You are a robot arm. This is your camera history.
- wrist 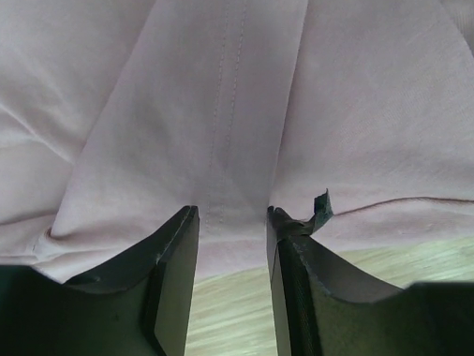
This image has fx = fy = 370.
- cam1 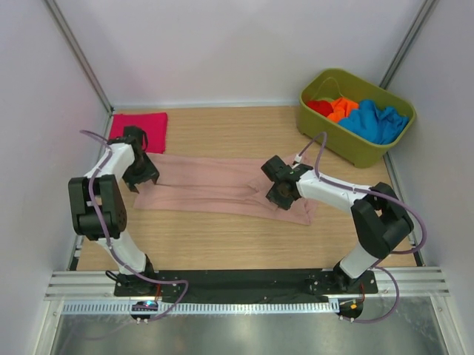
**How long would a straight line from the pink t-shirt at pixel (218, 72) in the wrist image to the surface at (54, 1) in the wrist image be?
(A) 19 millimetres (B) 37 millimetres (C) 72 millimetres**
C

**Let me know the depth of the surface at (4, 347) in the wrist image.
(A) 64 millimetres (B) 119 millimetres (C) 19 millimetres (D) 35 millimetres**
D

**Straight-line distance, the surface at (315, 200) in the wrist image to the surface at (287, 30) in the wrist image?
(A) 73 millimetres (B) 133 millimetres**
A

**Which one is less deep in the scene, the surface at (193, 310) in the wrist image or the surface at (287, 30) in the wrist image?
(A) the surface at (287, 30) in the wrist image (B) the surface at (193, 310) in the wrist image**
A

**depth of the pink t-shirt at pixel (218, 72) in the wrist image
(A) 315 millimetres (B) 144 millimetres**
B

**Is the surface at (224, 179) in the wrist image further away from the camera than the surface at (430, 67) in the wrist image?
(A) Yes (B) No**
A

